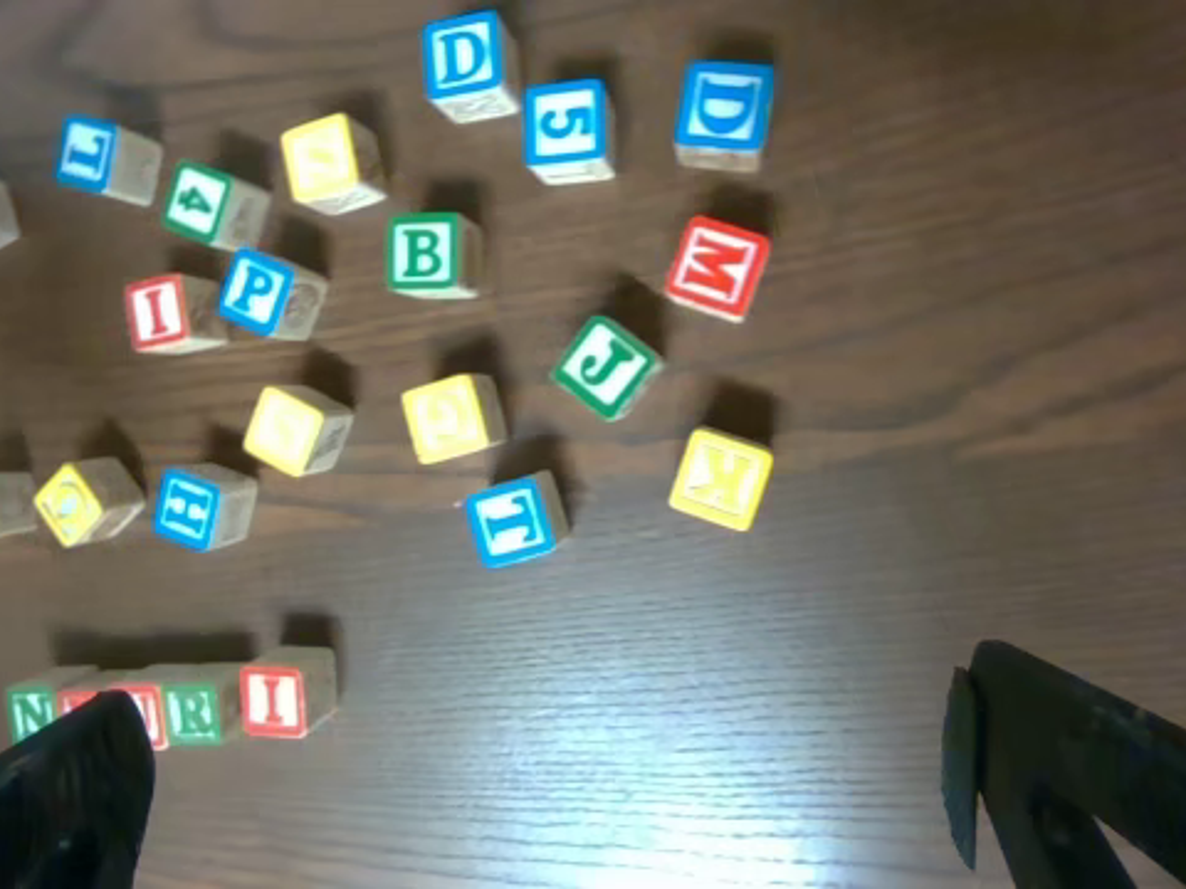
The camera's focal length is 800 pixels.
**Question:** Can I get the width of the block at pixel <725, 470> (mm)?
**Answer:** That'd be about 31 mm.

